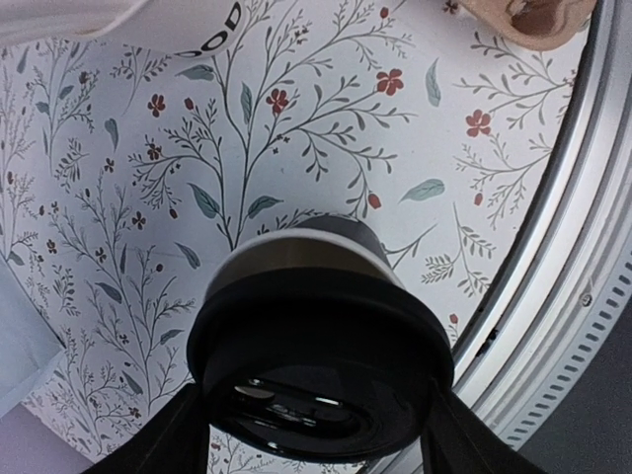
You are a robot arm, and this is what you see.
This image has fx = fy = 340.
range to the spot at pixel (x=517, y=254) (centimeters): 20.8
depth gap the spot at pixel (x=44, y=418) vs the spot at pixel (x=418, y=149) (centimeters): 18.5
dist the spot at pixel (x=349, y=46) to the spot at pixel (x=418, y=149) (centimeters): 8.0
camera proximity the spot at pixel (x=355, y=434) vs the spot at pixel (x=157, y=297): spot at pixel (x=355, y=434)
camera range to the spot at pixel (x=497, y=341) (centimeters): 22.3
